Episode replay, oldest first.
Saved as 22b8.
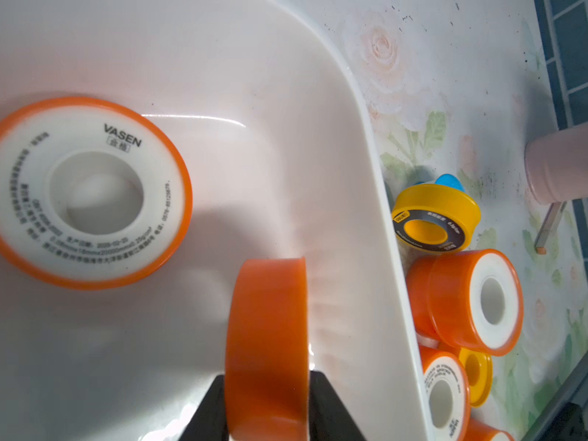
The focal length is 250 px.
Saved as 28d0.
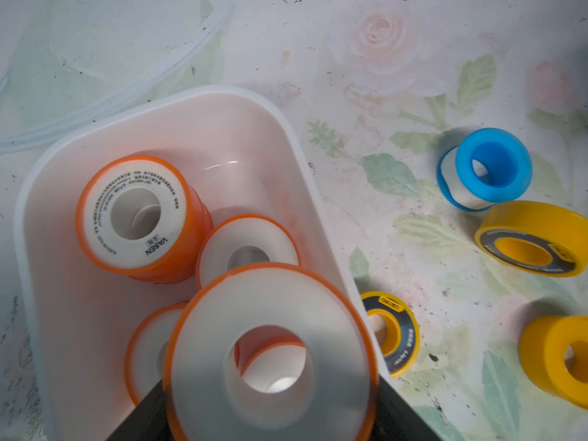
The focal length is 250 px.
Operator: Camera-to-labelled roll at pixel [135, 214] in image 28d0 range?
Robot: 6.0 in
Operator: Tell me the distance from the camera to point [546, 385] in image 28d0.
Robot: 7.1 in
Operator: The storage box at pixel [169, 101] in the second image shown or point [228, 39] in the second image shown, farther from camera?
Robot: point [228, 39] in the second image shown
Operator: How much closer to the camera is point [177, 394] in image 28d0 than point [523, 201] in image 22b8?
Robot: 11.8 in
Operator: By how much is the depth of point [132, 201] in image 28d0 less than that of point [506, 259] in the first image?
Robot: 2.4 in
